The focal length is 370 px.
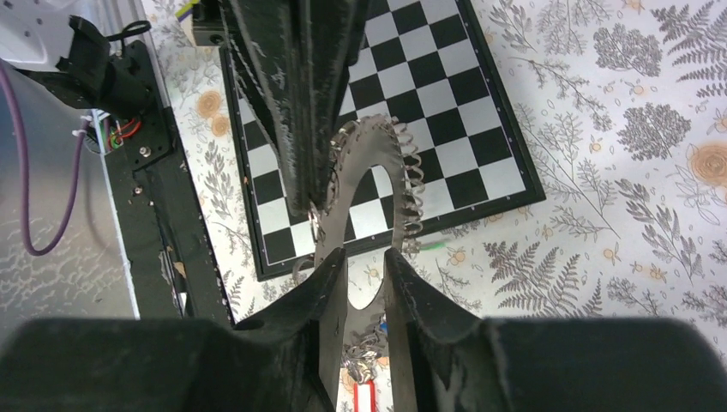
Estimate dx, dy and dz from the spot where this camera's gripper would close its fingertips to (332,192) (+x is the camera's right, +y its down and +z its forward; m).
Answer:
(-0.014, -0.026, 0.005)

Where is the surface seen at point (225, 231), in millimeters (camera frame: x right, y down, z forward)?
(-177, 26, 462)

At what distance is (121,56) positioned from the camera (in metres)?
0.54

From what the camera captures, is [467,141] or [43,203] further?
[43,203]

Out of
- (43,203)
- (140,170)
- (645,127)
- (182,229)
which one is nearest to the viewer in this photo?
(645,127)

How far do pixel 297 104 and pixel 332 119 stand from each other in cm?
1.4

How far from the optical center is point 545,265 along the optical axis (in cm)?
36.5

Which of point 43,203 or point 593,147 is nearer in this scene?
point 593,147

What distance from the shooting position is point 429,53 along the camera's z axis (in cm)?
41.4

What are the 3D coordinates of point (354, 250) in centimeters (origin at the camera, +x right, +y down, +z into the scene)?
(-1.3, 4.2, 39.6)

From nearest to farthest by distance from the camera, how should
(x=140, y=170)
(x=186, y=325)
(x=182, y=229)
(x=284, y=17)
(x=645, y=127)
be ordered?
(x=186, y=325) < (x=284, y=17) < (x=645, y=127) < (x=182, y=229) < (x=140, y=170)

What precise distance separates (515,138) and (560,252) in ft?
0.40

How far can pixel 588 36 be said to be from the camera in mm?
394

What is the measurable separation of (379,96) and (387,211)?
0.13 metres

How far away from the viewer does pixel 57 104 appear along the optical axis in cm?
57.7

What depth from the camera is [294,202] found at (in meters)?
0.15

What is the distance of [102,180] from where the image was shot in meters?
0.53

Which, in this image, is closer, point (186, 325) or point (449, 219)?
point (186, 325)

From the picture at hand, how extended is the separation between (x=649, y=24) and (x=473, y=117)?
0.674 ft

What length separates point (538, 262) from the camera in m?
0.37

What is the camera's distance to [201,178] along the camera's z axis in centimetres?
48.4

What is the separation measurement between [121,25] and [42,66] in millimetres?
246

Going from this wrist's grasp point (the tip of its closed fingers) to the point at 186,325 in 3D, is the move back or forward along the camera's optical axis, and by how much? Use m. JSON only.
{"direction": "back", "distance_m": 0.116}

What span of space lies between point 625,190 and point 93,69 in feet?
1.93

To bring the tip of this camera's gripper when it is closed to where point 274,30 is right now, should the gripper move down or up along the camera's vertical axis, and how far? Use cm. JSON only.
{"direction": "up", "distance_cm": 7.8}

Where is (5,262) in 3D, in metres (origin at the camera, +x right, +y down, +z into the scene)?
(-0.535, 0.077, 0.544)

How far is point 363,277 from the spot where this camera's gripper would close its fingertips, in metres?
0.27
